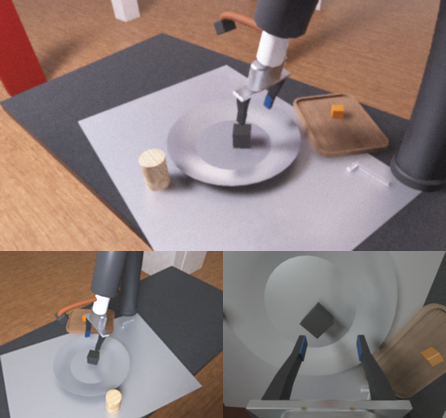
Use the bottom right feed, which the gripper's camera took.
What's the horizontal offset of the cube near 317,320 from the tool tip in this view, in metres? The left/right gap between the gripper fingers and the cube near 317,320 measures 0.020 metres left.
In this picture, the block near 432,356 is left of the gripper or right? With the gripper as reference, the block near 432,356 sits to the right.
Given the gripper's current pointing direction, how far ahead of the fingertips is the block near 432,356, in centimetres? Measured along the approach axis, the fingertips are short of the block near 432,356 by 2.6 centimetres.
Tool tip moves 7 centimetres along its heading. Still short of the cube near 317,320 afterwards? nope
